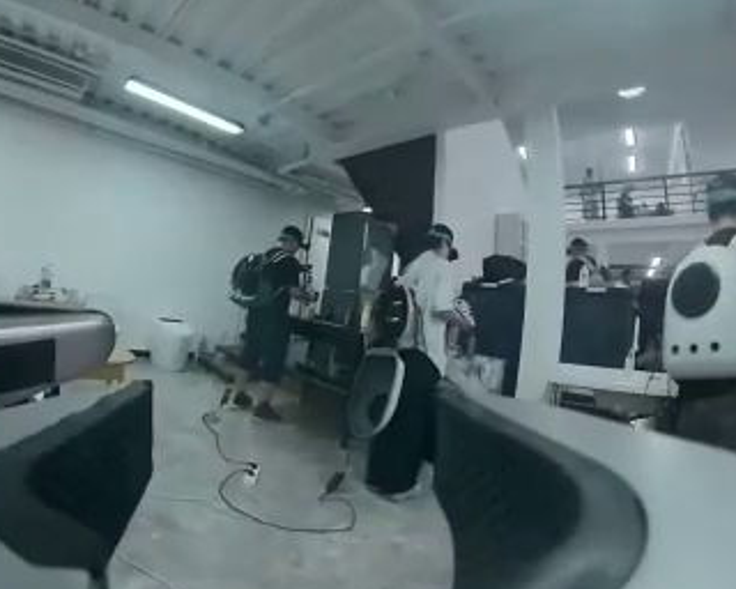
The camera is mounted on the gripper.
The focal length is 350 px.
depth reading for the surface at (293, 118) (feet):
10
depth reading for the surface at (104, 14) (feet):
5
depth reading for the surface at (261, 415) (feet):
9
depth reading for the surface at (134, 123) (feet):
9
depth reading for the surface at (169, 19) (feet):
6
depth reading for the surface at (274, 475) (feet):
6
